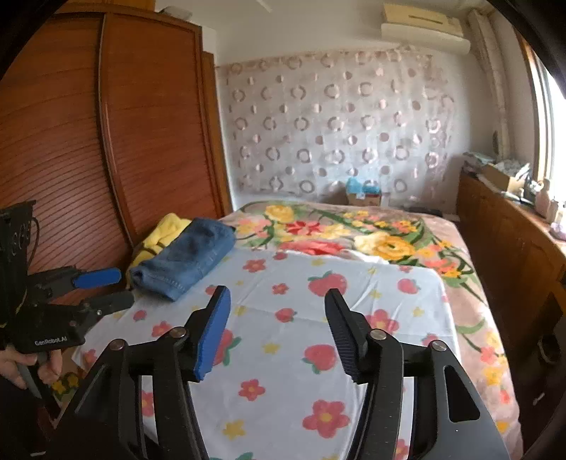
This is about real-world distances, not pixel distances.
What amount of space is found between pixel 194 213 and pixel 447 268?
139.0cm

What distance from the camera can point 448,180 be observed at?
1.55 m

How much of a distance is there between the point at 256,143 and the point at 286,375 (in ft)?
7.19

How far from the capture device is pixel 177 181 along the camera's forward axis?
1088 millimetres

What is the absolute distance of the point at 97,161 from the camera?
647 millimetres

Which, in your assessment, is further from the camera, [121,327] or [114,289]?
[114,289]

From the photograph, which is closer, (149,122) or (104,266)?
(104,266)

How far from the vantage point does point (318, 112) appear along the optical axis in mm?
1769

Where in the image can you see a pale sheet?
(353,304)

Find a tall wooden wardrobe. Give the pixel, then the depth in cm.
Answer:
[134, 134], 76.8 cm

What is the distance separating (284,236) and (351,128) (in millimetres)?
1298

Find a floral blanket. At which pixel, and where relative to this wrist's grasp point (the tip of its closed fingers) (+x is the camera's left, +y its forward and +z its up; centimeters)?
(353, 226), offset (-44.3, 108.1, 8.2)

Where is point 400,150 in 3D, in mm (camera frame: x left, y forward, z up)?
(-1123, 1655, 766)

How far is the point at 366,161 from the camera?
1851 mm

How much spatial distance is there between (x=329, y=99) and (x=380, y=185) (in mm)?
941

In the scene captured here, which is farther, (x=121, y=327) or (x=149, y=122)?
(x=149, y=122)

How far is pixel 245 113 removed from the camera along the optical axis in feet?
6.52

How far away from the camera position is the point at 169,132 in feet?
3.18

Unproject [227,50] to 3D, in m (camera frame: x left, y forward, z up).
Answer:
(0.544, 1.691, 2.009)

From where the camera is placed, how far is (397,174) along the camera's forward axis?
5.788ft
